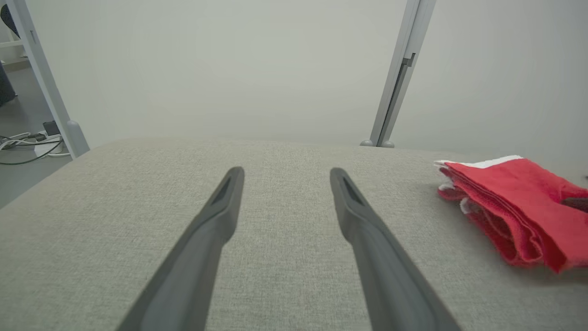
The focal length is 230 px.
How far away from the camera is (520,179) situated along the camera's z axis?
0.265m

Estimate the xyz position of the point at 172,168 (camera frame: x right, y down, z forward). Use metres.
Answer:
(-0.176, 0.016, 0.324)

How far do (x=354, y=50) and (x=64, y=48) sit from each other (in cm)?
82.5

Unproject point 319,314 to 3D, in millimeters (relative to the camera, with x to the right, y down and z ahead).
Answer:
(20, 119, 166)

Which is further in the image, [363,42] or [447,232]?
[363,42]

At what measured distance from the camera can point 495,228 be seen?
0.702ft

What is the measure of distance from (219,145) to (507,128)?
866mm

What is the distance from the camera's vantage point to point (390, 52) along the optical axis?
1.944ft

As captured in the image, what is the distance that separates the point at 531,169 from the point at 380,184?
0.193m

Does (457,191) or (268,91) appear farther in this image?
(268,91)

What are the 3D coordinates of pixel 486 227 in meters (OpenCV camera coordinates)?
(0.200, 0.074, 0.227)

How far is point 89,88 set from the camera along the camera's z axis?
2.212 ft

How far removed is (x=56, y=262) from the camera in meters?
0.188

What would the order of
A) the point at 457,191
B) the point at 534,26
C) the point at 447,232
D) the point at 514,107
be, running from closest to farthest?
the point at 447,232 < the point at 457,191 < the point at 534,26 < the point at 514,107

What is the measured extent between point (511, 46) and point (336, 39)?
1.539 feet

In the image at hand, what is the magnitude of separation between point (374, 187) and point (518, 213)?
142 mm

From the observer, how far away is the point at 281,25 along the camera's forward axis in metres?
0.569

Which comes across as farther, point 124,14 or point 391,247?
point 124,14

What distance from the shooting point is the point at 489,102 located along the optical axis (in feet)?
2.141

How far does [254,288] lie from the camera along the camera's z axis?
0.590 ft

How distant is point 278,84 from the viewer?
2.124 ft

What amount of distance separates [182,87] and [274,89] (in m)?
0.275

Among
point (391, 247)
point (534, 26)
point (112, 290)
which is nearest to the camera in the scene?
point (391, 247)
